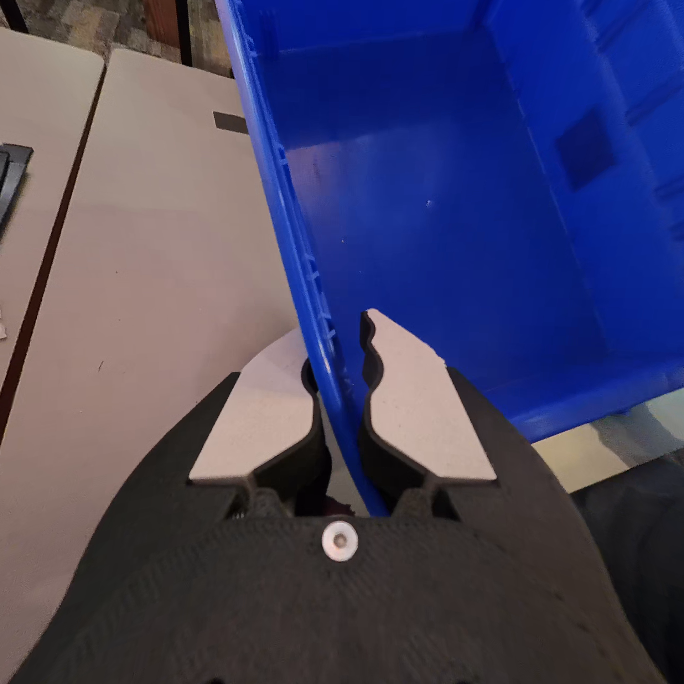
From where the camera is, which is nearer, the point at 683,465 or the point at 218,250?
the point at 218,250

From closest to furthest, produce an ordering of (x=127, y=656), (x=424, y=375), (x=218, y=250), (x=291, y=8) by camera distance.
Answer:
(x=127, y=656), (x=424, y=375), (x=291, y=8), (x=218, y=250)

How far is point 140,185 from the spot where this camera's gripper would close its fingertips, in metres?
0.341

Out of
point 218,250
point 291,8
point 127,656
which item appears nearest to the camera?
point 127,656

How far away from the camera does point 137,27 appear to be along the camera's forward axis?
1.928 meters

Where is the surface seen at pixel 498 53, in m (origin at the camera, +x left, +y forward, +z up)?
(-0.113, 0.206, 0.208)

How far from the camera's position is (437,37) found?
203mm

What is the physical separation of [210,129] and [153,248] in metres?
0.257

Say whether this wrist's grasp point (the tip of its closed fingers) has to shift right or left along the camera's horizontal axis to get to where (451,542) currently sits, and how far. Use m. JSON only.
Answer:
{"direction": "right", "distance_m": 0.019}

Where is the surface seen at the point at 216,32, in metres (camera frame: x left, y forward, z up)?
(0.997, 2.273, 2.453)

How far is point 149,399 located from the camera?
221 millimetres

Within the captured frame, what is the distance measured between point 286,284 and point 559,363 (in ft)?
0.847

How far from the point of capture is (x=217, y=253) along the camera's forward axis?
31.3 cm

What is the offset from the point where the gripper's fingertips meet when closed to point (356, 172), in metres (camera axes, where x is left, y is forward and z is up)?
(-0.009, 0.046, 0.101)

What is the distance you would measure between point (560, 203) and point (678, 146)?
0.058 m

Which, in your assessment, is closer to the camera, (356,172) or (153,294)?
(356,172)

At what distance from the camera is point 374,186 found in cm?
18.9

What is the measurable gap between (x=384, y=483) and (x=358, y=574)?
0.029 meters

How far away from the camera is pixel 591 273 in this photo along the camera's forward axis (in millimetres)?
193

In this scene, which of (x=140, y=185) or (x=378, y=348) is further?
(x=140, y=185)

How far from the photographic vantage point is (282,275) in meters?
0.327

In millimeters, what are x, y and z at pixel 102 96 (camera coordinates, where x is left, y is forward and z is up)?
(323, 386, 330)

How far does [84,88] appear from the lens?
1.297ft

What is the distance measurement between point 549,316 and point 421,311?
8.9cm

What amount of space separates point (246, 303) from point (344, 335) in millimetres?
156

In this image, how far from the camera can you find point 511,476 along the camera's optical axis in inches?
2.46

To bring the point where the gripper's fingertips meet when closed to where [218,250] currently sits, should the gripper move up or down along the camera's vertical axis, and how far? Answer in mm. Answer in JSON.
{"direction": "up", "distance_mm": 90}
